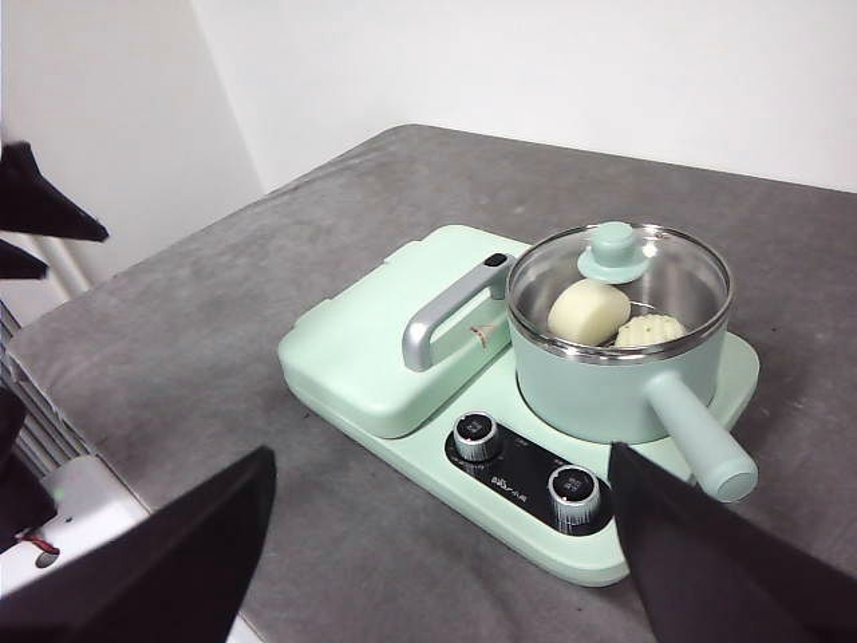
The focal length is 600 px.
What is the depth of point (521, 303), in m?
0.467
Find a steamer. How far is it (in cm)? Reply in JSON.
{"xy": [609, 355], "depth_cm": 38.6}
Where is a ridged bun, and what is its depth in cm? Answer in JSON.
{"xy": [648, 330], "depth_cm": 43.0}
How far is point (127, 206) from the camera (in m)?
1.522
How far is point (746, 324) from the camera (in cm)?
58.5
